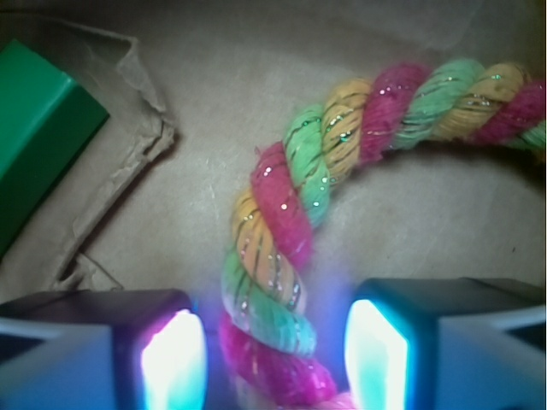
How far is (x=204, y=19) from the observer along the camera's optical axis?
0.072m

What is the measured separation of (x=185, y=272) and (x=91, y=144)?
4.0 cm

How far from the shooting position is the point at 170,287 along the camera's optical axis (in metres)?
0.066

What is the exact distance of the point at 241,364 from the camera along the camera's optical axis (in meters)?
0.059

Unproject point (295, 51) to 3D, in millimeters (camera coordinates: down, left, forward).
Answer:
(-40, -9, 69)

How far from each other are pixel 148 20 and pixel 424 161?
8.1 cm

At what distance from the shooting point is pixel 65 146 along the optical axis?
2.53 inches

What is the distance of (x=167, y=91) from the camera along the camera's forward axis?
72 millimetres

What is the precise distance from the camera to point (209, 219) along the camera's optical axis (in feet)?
0.222

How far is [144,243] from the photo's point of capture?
67mm

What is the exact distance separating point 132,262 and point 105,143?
31 millimetres

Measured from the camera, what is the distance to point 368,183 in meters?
0.067

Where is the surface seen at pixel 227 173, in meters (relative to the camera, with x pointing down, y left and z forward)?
(-0.009, 0.008, 0.069)

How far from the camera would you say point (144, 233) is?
0.222 ft

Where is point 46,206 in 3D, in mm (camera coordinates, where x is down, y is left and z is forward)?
(-1, 54, 68)

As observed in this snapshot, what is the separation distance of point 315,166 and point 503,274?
52 millimetres

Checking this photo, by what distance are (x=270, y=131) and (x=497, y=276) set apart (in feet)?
0.210
